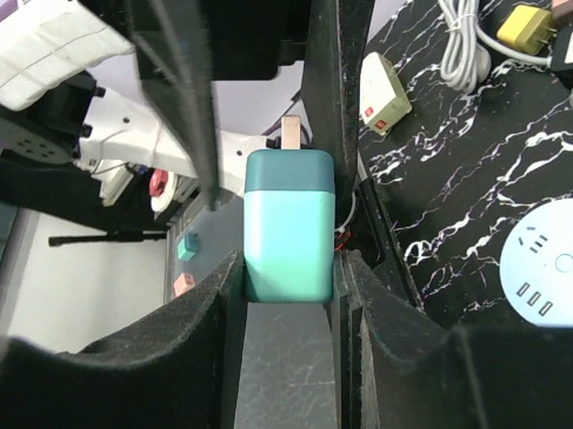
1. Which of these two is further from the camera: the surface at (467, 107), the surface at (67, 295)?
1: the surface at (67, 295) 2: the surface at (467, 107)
1
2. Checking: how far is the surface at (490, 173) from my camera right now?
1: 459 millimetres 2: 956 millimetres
1
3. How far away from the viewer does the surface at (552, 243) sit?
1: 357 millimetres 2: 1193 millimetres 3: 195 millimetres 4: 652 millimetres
1
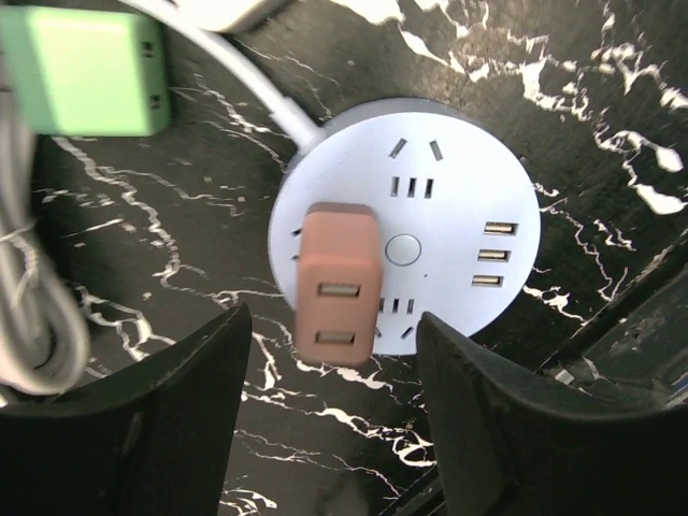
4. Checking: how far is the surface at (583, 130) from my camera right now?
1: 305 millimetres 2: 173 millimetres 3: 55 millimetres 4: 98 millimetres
2
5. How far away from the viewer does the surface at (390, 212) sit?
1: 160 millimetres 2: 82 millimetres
1
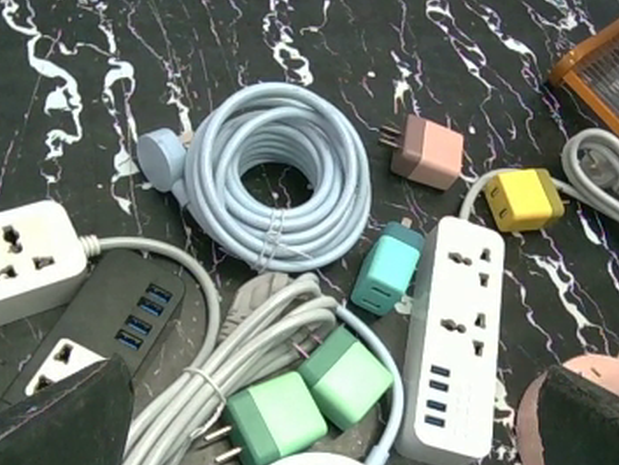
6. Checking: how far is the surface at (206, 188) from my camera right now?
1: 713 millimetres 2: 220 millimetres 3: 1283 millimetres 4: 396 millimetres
4
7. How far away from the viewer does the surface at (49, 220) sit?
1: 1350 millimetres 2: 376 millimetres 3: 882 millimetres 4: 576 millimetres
2
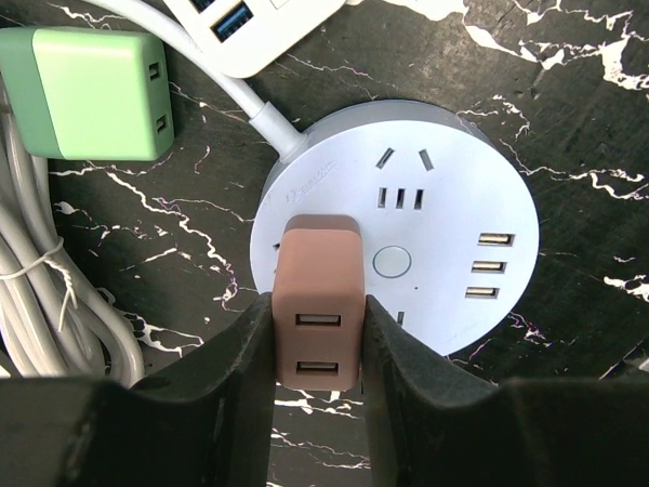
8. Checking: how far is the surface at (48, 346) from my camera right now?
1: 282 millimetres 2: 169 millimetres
2
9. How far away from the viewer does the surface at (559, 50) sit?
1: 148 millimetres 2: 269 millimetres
1
